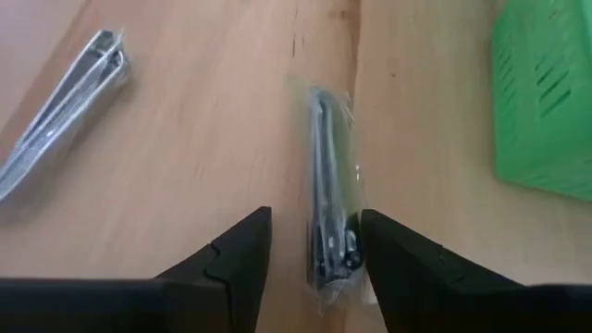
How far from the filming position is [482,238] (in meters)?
0.11

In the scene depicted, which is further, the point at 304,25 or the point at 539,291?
the point at 304,25

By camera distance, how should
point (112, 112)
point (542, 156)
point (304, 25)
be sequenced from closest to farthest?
point (542, 156)
point (112, 112)
point (304, 25)

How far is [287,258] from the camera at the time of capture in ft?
0.35

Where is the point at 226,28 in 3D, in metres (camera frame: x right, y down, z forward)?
(-0.033, -0.068, 0.145)

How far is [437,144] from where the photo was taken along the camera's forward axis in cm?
12.7

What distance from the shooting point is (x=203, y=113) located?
126 mm

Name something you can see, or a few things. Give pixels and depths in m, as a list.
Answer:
- silvery nail clipper (55, 120): 0.109 m

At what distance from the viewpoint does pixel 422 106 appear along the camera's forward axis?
134 mm

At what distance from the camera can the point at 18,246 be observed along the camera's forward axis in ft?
0.34

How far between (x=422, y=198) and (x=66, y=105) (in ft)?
0.46

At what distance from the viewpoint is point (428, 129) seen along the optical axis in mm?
129

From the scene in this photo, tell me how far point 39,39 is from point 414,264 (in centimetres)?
17.9

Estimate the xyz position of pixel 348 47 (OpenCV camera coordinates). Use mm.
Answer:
(26, -58, 145)

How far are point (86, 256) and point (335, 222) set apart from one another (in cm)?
8.6

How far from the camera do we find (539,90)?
10.3 cm

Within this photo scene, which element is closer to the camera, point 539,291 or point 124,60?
point 539,291
